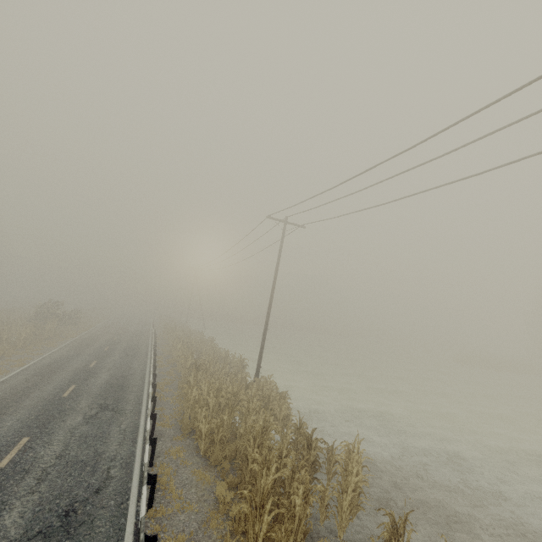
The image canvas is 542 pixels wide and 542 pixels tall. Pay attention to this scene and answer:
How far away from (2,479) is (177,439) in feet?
17.0

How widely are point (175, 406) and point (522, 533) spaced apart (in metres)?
14.1

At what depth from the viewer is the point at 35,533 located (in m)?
5.93

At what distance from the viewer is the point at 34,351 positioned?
2188 centimetres

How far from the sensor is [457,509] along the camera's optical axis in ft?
30.1

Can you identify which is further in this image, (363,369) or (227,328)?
(227,328)

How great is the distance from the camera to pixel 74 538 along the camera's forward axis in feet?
19.5

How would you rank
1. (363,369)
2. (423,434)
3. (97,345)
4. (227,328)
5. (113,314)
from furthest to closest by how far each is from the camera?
(227,328)
(113,314)
(363,369)
(97,345)
(423,434)

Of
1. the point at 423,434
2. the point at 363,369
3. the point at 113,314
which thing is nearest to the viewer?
the point at 423,434

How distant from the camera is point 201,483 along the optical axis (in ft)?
27.9

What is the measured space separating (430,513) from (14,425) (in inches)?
588

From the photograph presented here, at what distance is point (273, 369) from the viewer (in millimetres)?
27734

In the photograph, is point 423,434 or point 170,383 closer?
point 423,434

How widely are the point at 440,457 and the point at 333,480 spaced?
6459 mm

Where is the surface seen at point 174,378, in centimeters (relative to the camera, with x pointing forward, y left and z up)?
(1903, 681, -752)

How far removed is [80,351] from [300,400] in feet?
61.0

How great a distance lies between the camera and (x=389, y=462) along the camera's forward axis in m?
11.7

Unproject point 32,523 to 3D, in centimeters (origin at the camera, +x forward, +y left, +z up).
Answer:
(614, 540, -573)

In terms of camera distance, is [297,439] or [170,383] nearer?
[297,439]

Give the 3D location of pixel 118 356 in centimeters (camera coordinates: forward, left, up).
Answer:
(2244, 1266, -705)
